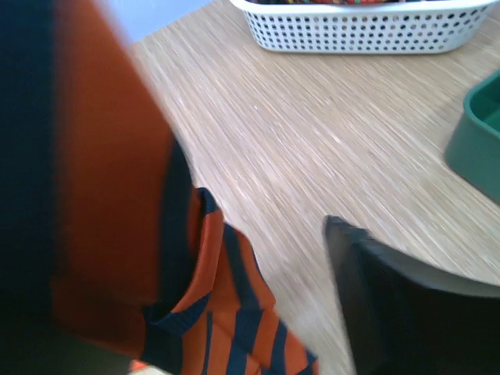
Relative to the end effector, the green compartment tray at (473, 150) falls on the right.
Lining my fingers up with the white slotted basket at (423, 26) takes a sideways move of 8.2 inches right.
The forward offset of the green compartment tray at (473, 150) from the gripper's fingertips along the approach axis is 4.9 inches.
